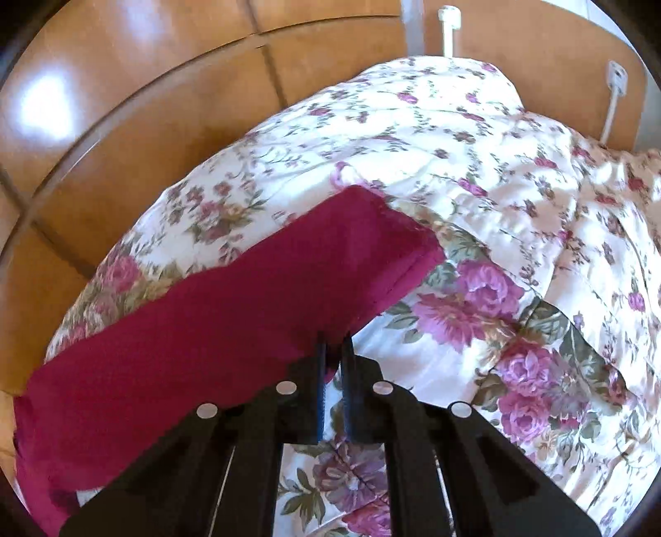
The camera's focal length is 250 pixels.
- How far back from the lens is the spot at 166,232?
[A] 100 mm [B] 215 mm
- [B]
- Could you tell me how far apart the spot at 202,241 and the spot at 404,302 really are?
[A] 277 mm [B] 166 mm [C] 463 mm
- [B]
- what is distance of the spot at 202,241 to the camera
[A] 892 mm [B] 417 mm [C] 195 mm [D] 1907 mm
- [C]
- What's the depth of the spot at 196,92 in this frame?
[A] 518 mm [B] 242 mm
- [B]
